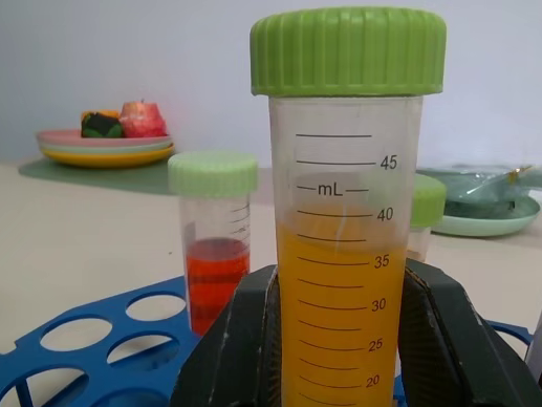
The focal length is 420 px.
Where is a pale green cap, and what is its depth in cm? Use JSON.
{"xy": [197, 173], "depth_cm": 15.6}
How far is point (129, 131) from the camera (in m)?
0.681
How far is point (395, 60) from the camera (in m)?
0.065
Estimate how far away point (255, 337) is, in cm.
6.8
